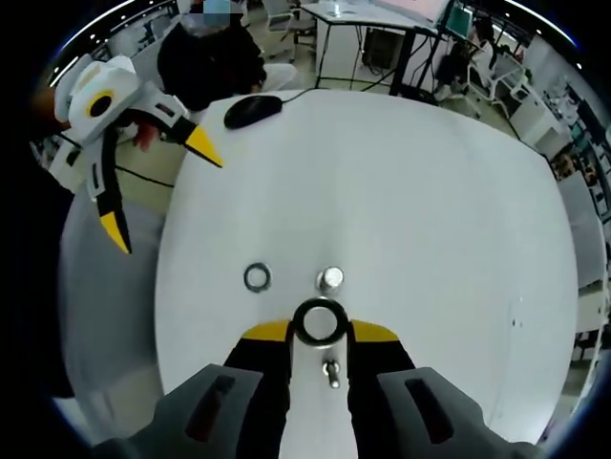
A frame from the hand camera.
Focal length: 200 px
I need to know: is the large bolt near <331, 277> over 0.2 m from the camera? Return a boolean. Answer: false
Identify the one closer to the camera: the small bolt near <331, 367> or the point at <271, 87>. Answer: small bolt near <331, 367>
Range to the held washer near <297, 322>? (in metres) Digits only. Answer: 0.122
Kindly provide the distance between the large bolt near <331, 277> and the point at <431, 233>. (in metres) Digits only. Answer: 0.169
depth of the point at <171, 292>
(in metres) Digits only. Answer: 0.221
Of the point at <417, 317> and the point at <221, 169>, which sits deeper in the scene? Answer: point at <221, 169>
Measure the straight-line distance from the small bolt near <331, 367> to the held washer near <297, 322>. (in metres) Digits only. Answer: 0.107
